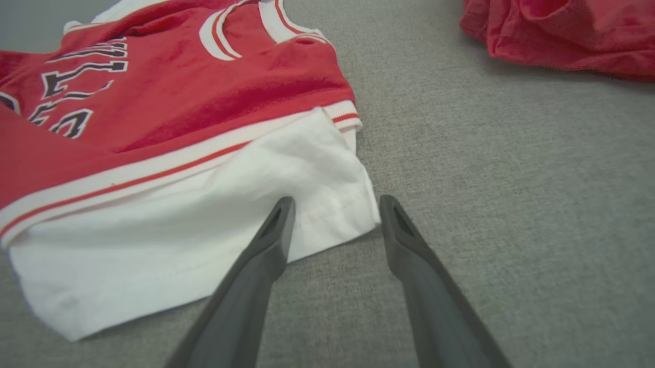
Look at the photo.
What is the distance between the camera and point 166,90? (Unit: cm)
Approximately 16.0 cm
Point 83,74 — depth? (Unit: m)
Approximately 0.174 m
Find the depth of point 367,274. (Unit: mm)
Approximately 97 mm
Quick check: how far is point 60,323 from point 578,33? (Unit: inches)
Approximately 10.4 in
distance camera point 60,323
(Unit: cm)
Approximately 9.0 cm
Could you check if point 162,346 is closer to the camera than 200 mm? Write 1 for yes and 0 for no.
1
